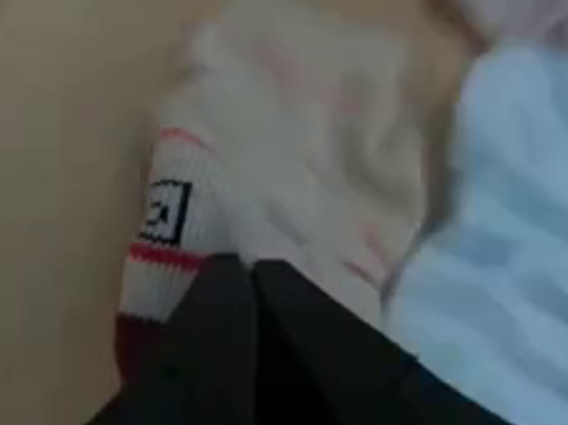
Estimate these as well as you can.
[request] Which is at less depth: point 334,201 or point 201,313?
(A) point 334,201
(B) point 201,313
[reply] B
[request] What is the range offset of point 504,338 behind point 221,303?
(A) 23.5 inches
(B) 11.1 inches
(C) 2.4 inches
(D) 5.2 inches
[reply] D
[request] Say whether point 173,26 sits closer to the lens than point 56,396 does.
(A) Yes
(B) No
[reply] B
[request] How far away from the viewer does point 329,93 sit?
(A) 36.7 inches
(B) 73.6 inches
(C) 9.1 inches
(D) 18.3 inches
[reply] C
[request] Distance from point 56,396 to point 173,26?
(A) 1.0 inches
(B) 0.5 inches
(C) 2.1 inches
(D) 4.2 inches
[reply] D
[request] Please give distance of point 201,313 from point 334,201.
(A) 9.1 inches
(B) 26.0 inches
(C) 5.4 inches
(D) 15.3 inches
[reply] C
